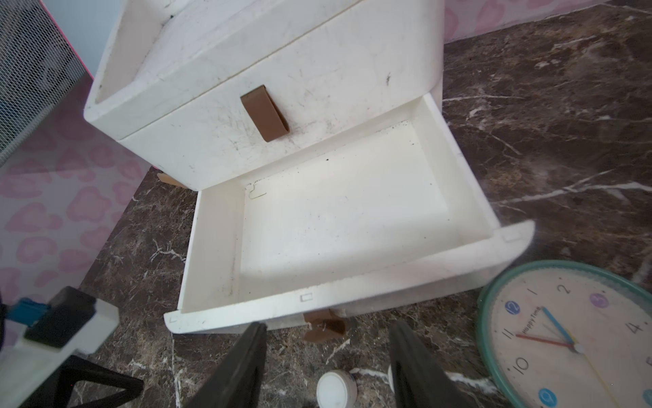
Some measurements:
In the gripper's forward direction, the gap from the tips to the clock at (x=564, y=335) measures 5.6 centimeters.
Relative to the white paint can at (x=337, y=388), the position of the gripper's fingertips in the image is higher.
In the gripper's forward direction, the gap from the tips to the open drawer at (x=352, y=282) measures 4.7 centimeters.
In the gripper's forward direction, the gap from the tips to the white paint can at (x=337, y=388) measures 6.0 centimeters.
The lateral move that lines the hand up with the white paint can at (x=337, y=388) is 1.2 centimeters right.
